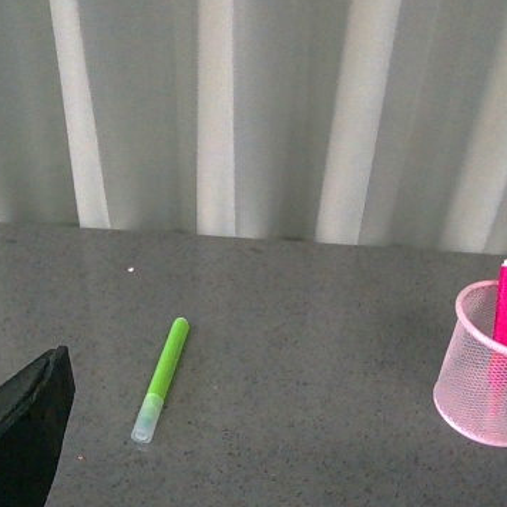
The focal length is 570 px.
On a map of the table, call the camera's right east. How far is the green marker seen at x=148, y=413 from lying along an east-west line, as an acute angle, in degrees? 82 degrees
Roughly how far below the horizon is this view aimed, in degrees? 31 degrees
